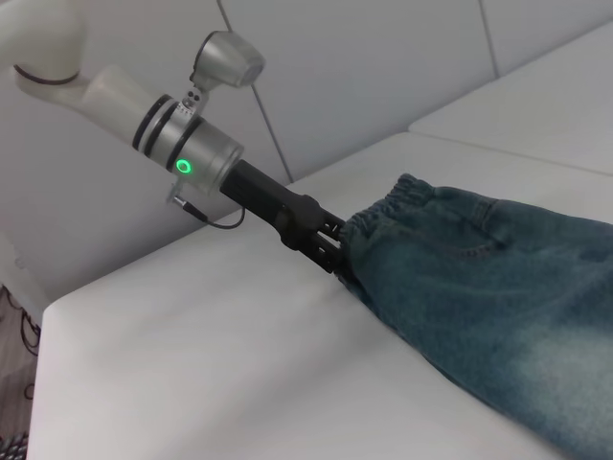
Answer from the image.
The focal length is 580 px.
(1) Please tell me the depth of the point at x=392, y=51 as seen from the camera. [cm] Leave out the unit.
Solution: 86.3
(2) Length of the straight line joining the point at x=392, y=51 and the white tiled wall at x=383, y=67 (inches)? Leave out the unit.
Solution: 1.0
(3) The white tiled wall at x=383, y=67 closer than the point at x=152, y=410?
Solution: Nope.
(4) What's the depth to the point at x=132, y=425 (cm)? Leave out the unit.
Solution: 47.8
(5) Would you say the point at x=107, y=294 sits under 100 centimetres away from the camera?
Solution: Yep.
